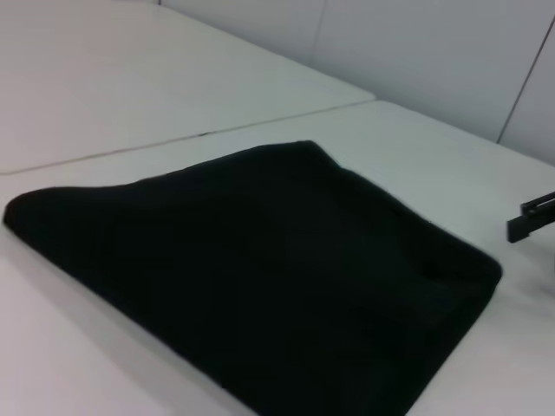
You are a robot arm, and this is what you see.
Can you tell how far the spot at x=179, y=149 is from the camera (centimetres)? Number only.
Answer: 51.4
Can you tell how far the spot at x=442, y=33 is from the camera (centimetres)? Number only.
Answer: 85.2
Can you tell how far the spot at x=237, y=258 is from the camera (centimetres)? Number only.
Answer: 36.8
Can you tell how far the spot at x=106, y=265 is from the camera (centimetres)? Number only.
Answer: 32.7
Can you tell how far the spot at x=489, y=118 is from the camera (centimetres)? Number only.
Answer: 84.8
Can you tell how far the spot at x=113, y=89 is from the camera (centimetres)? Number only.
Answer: 62.0
